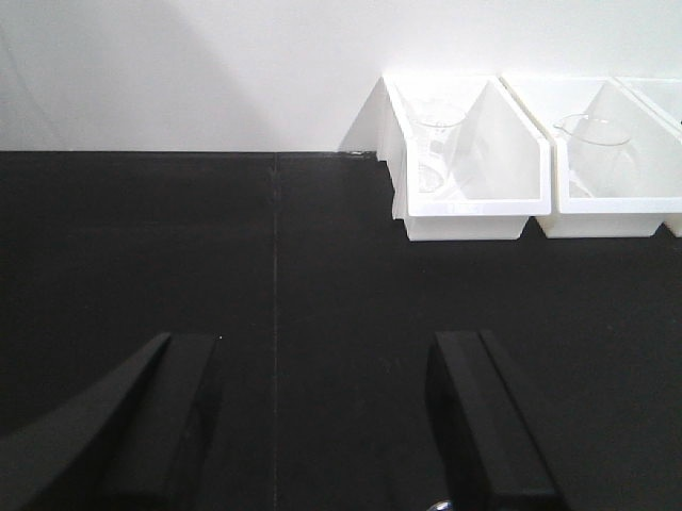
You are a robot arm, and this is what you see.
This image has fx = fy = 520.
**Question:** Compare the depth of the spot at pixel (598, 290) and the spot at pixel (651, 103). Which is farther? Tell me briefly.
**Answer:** I'd go with the spot at pixel (651, 103).

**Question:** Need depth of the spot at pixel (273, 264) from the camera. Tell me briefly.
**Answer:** Roughly 0.553 metres.

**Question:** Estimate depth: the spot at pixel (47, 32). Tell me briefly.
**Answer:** It's roughly 0.614 metres from the lens.

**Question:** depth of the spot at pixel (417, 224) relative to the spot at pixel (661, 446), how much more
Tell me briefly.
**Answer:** Roughly 0.159 metres.

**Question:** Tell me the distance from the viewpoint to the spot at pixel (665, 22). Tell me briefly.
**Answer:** The spot at pixel (665, 22) sits about 0.672 metres away.

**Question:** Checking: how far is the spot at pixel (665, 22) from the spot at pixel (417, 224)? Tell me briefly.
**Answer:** The distance is about 0.431 metres.

